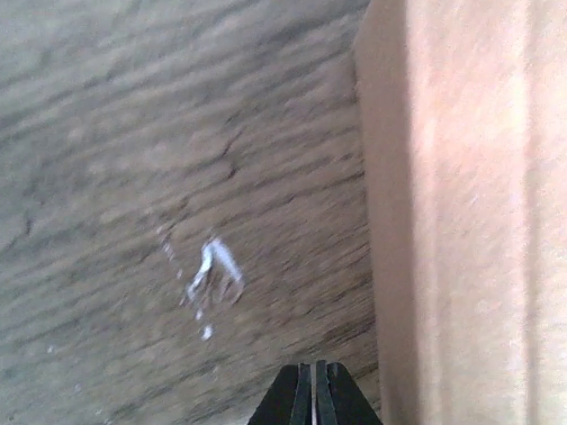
Q: What's the depth to the spot at x=177, y=347? I need it in meters. Digits only.
A: 0.102
Q: The spot at x=379, y=408 — depth? I need it in meters. Digits only.
A: 0.109
Q: What's the length of the vector from the spot at x=177, y=347 to the spot at x=95, y=21? I need it in meters. Digits only.
A: 0.073
Q: In this picture, how far from the camera is the spot at x=95, y=21? I need it in meters. Digits only.
A: 0.095
